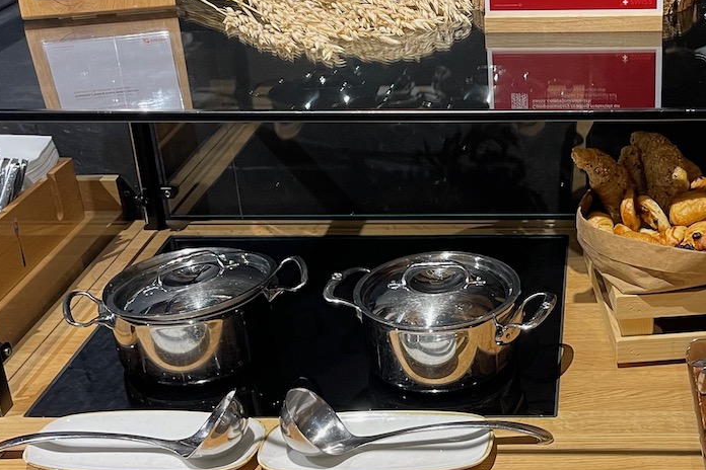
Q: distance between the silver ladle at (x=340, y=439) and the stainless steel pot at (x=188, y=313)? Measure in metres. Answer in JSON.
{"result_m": 0.27}
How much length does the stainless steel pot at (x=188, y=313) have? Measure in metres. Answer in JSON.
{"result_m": 0.30}
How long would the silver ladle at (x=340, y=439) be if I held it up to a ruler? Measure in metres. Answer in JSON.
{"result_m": 0.32}
